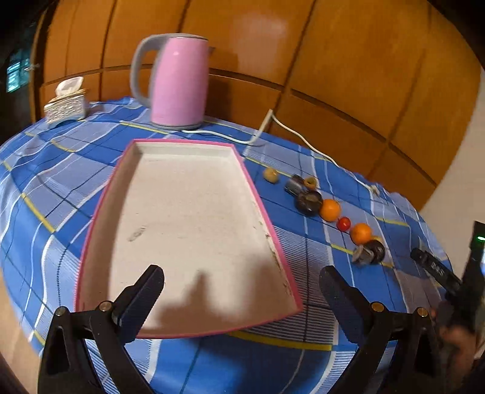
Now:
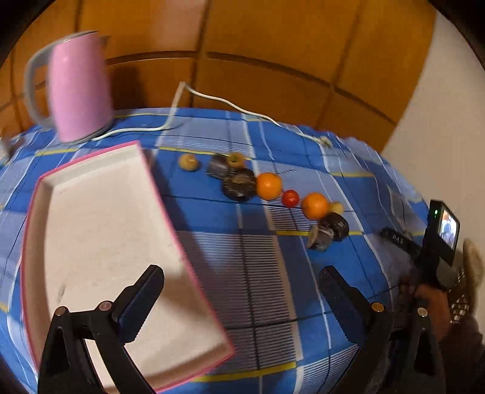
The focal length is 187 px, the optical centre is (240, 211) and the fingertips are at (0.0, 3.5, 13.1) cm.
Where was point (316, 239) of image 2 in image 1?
[360, 255]
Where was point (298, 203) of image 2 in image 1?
[348, 229]
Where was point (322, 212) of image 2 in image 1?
[367, 238]
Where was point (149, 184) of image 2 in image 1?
[244, 180]
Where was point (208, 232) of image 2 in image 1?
[282, 228]
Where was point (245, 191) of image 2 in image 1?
[313, 208]
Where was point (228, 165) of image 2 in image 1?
[304, 185]
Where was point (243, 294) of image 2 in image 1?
[304, 278]
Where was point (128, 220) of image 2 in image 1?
[218, 201]
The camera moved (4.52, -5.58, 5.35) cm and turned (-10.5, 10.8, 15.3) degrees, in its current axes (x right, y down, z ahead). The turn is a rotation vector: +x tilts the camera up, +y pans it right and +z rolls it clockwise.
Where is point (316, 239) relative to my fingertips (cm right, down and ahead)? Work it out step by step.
In image 1: (360, 255)
Lens distortion: large, but it has little effect on this depth
Corrected for the turn = (360, 255) rotated by (10.5, -10.8, -15.3) degrees = (317, 193)
Disparity in y = 193 - 239 = -46 px
Pixels from centre = 193 - 211 = -18 px
Depth = (focal length × move down - pixels from centre × move ahead) / disparity = (187 × (-5.58) - (-18) × 5.35) / (-46) = (-1043.46 - (-96.3)) / (-46) = -947.16 / (-46) = 20.6 cm
Right of the camera ≈ 8.8 cm
Down from the camera ≈ 3.3 cm
Offset = (right, down, depth) - fingertips = (8.8, 3.3, 20.6) - (0.0, 3.5, 13.1) = (8.8, -0.2, 7.5) cm
If I closed now, would that point be between the fingertips? no
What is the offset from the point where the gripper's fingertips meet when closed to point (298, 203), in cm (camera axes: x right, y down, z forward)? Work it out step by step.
In image 1: (348, 229)
Lens distortion: large, but it has little effect on this depth
Corrected for the turn = (348, 229) rotated by (10.5, -10.8, -15.3) degrees = (303, 172)
Disparity in y = 172 - 203 = -31 px
Pixels from centre = 172 - 211 = -39 px
Depth = (focal length × move down - pixels from centre × move ahead) / disparity = (187 × (-5.58) - (-39) × 5.35) / (-31) = (-1043.46 - (-208.65)) / (-31) = -834.81 / (-31) = 26.9 cm
Right of the camera ≈ 8.5 cm
Down from the camera ≈ -1.2 cm
Offset = (right, down, depth) - fingertips = (8.5, -1.2, 26.9) - (0.0, 3.5, 13.1) = (8.5, -4.7, 13.8) cm
If I closed now, would that point be between the fingertips? no
